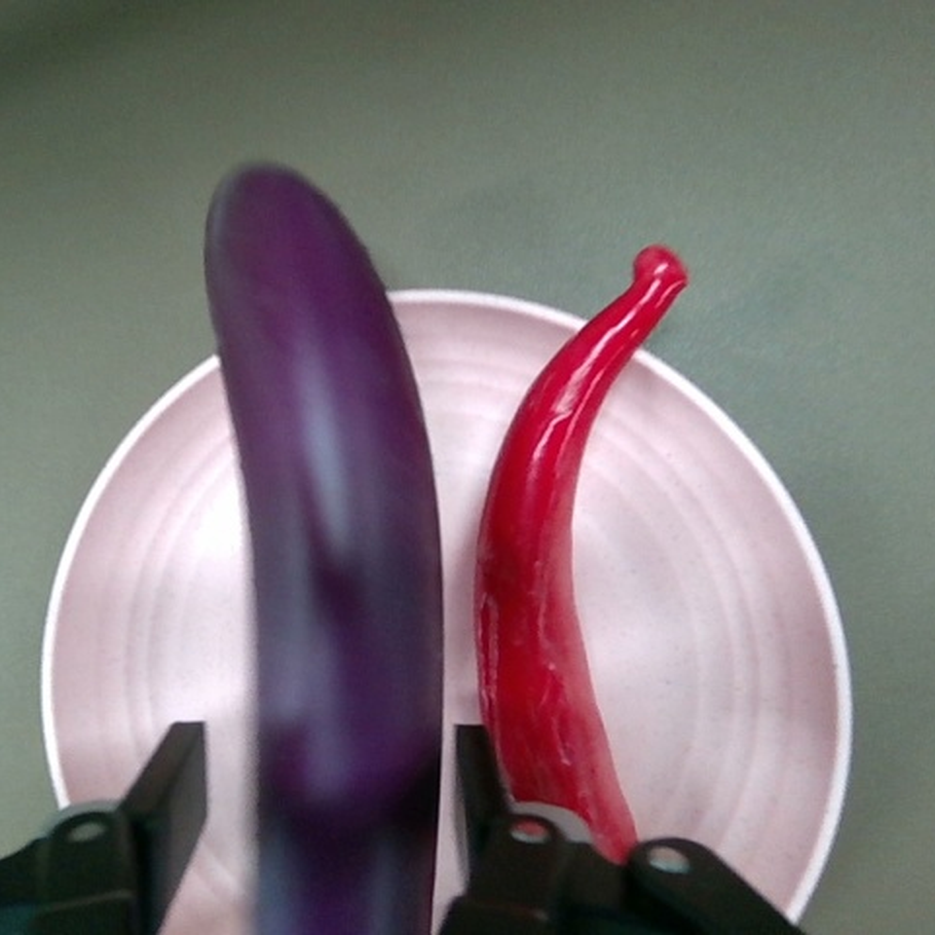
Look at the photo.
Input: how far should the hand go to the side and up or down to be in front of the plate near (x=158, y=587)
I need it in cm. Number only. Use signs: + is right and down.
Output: [-5.0, -2.7]
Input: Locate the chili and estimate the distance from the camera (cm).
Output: (x=536, y=587), 19.3 cm
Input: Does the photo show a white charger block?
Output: No.
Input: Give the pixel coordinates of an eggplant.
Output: (x=322, y=546)
